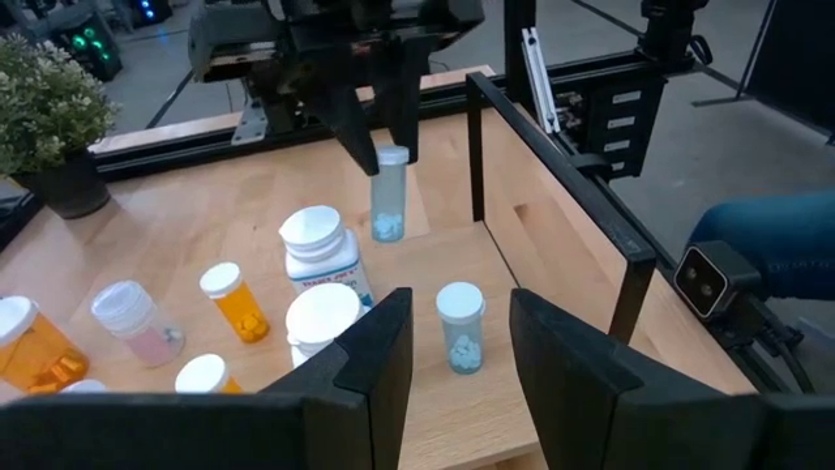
Operator: Edge to edge, how wide is the small blue bottle? Answer in meters. Answer in a sentence.
Robot: My estimate is 0.023 meters.
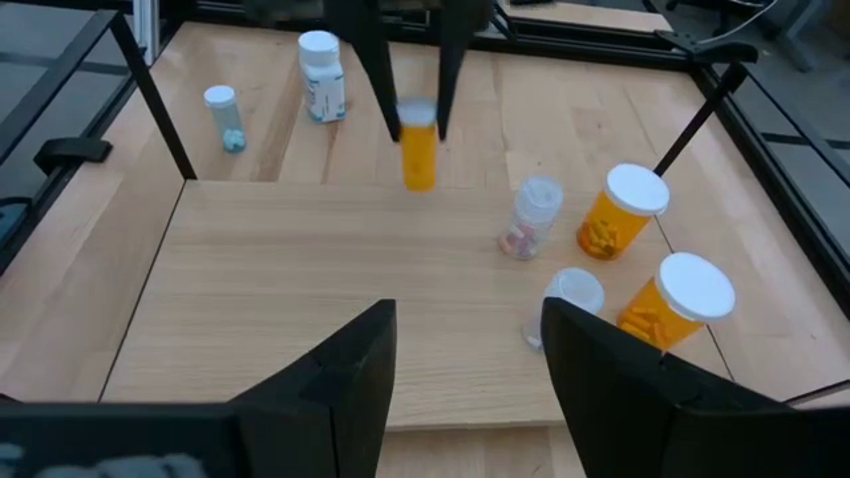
Operator: Edge to edge, how wide is the orange bottle? Answer in meters. Answer in a sentence.
Robot: My estimate is 0.022 meters.
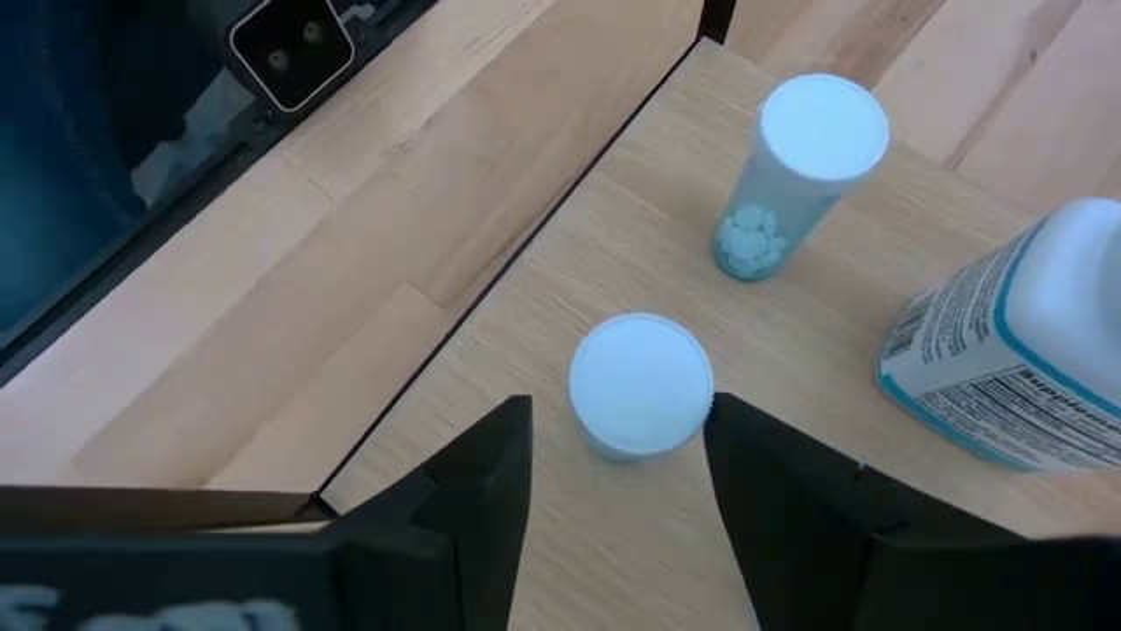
Operator: Edge to edge, how wide is the small pale blue bottle? Answer in meters. Answer in a sentence.
Robot: My estimate is 0.025 meters.
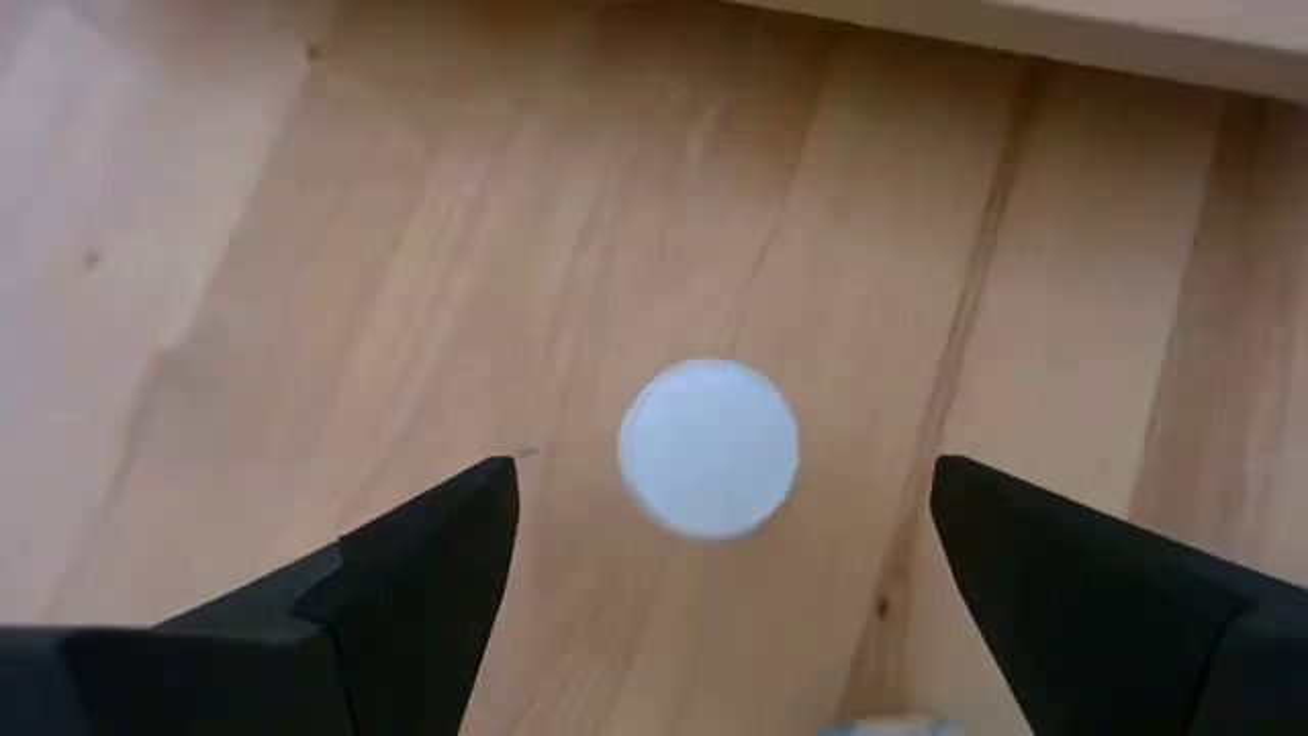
Operator: Edge to edge, how wide is the white-capped bottle? Answer in meters. Answer in a sentence.
Robot: My estimate is 0.028 meters.
